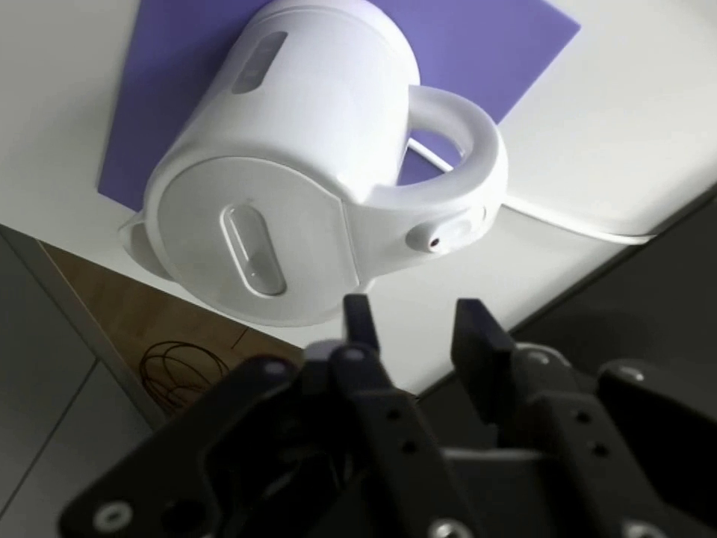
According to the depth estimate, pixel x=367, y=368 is 4.8 inches from the camera.
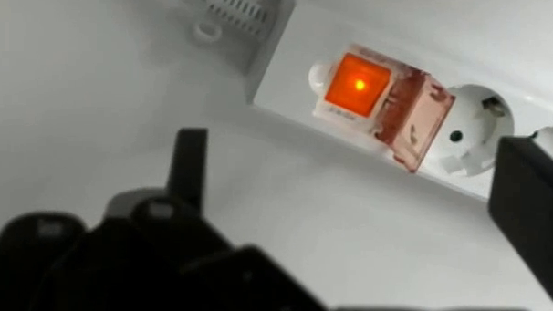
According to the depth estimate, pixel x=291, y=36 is 10.2 inches from the camera.
